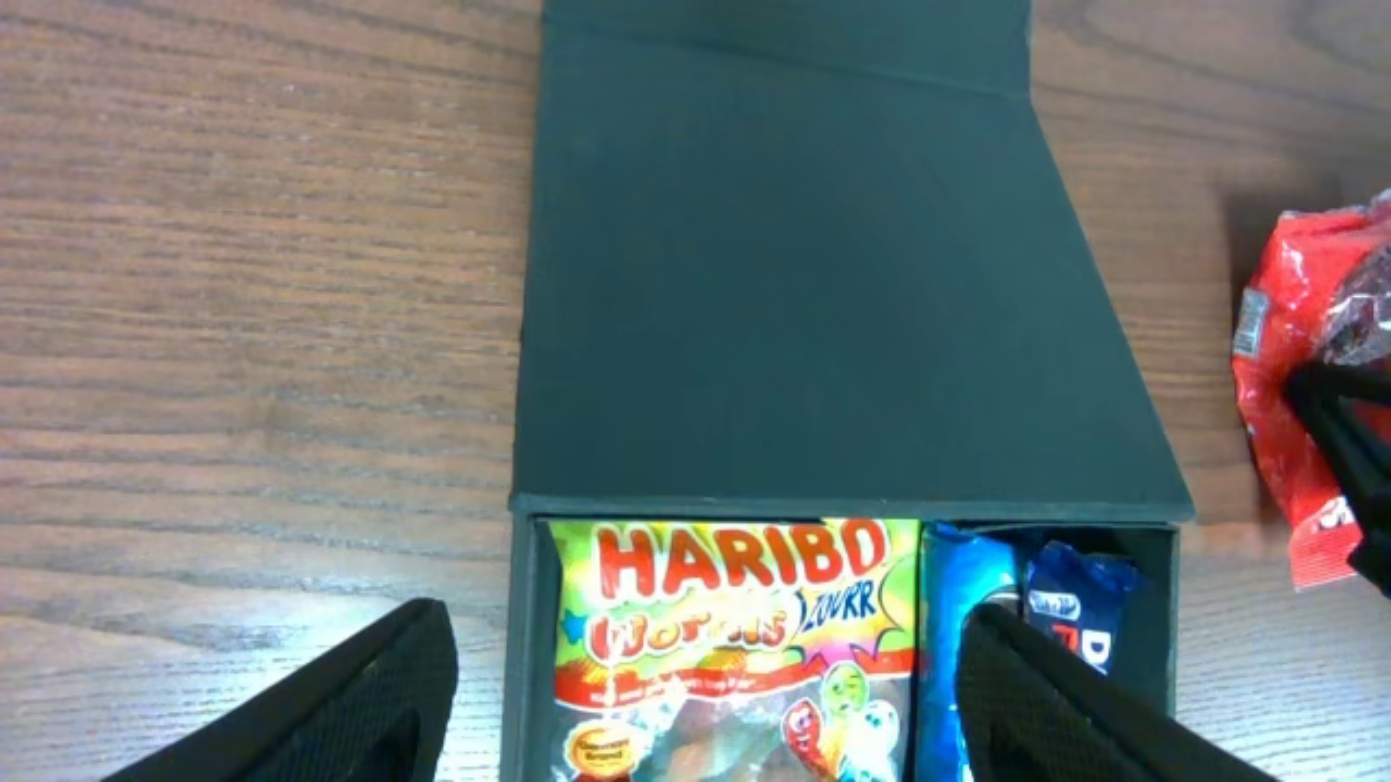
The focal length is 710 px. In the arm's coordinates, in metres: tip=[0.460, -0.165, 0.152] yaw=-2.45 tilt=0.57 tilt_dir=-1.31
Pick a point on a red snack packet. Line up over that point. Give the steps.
Red snack packet: pixel (1300, 296)
Going straight down, the gripper lands at: (588, 523)
Error right in the image ≈ 0.293 m
Error up in the image ≈ 0.089 m
Image right, in the arm's axes = (cos(yaw), sin(yaw)) = (cos(-2.45), sin(-2.45)) = (-0.770, -0.638)
Image up, in the arm's axes = (-sin(yaw), cos(yaw)) = (0.638, -0.770)
Move = error right * image right + error up * image up = 0.293 * (-0.770, -0.638) + 0.089 * (0.638, -0.770) = (-0.169, -0.255) m
Target = tip + move = (0.460, -0.165) + (-0.169, -0.255) = (0.291, -0.420) m
Length of the move = sqrt((-0.169)^2 + (-0.255)^2) = 0.306 m
Lined up already (within 0.02 m)? 0.306 >= 0.02, so no
